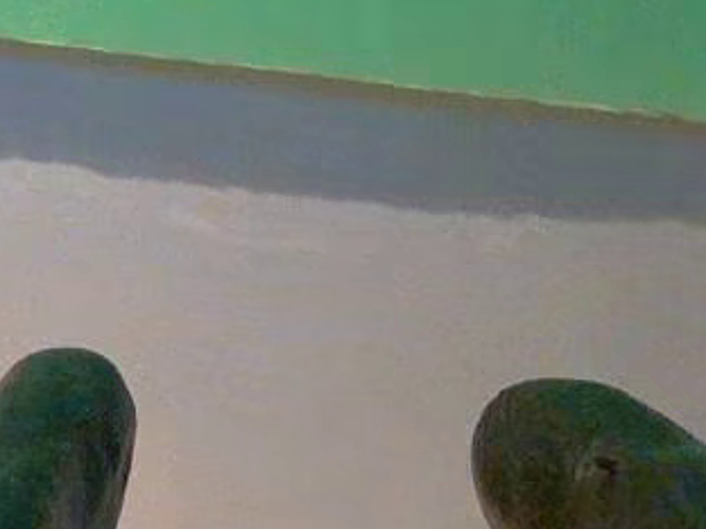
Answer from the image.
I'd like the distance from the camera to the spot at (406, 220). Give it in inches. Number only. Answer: 13.3
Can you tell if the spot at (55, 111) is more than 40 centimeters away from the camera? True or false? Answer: false
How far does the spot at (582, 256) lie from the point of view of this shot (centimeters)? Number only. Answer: 33.6
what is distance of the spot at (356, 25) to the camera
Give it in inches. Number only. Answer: 11.4
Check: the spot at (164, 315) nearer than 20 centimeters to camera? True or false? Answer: false
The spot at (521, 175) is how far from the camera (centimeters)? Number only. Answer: 32.0
